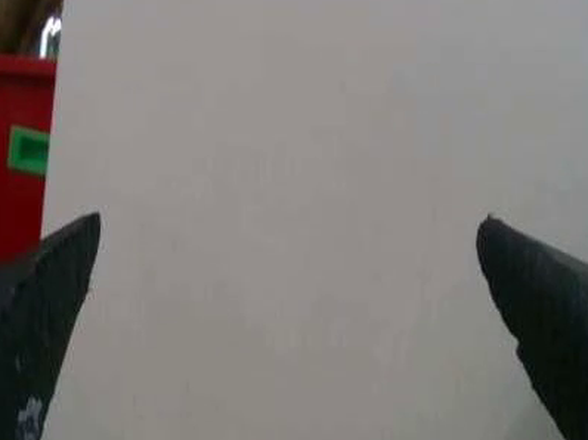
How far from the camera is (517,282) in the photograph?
112mm

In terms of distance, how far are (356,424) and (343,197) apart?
0.478 feet

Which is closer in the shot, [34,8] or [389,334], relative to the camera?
[389,334]

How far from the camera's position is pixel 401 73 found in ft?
1.33

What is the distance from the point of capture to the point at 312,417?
0.41 meters

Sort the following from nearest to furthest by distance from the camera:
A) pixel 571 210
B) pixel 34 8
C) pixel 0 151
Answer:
pixel 571 210, pixel 0 151, pixel 34 8

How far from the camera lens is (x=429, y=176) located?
407 millimetres

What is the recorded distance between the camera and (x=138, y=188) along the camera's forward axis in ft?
1.36

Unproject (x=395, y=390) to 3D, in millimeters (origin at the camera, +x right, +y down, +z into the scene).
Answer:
(85, 109, 410)

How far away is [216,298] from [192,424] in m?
0.09

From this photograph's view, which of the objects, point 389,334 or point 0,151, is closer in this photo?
point 389,334

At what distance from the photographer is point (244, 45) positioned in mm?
409

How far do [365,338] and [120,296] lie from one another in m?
0.22

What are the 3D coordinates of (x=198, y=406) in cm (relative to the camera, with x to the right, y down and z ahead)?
(-8.5, 12.5, 41.6)

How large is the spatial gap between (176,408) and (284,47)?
254 mm

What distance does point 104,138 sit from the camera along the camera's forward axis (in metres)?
0.41

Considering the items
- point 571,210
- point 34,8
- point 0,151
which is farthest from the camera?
point 34,8

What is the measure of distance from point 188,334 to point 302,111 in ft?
0.58

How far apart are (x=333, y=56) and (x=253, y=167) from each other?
0.10 m

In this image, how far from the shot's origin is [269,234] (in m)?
0.41

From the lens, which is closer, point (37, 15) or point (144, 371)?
point (144, 371)

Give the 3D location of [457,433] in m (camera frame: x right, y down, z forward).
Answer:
(0.135, 0.134, 0.409)

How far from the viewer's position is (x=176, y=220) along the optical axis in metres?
0.41
